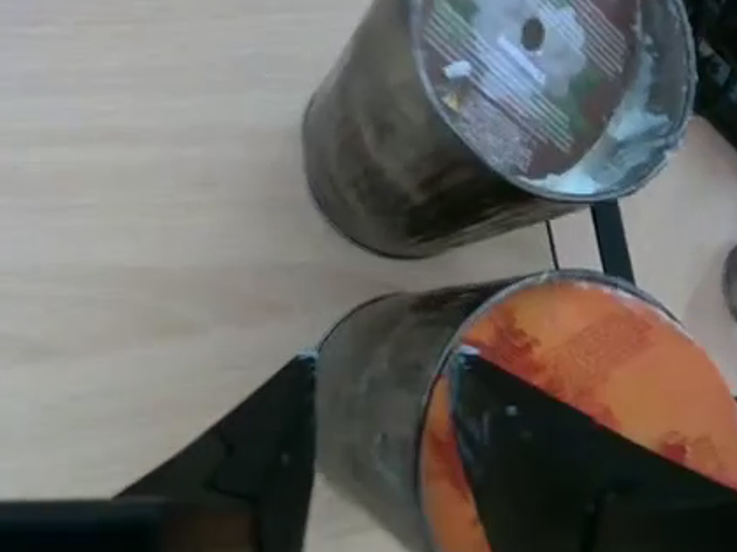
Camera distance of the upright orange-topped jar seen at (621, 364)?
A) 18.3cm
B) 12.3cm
B
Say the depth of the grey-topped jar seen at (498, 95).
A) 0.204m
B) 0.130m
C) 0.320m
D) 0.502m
B
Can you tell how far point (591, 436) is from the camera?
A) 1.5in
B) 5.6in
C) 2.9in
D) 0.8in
C
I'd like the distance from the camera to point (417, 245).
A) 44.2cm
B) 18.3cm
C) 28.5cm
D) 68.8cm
B
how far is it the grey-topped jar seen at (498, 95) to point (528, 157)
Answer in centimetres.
1.5cm
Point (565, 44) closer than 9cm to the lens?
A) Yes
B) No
B
